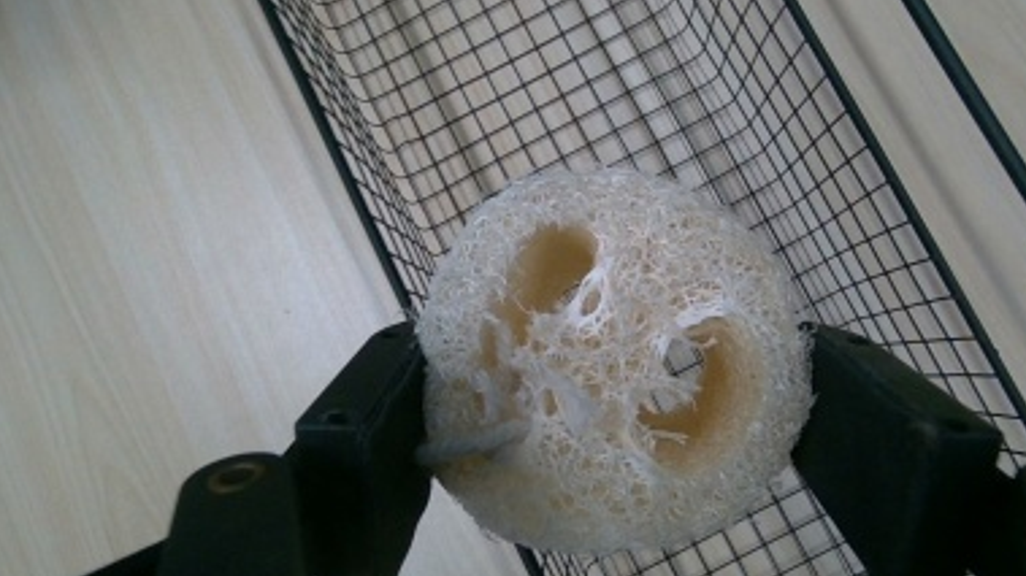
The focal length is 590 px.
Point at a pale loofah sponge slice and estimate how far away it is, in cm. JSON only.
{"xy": [602, 455], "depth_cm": 7.2}
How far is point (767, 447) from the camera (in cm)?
7.5
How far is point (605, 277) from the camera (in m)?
0.07
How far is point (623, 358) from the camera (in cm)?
7.4
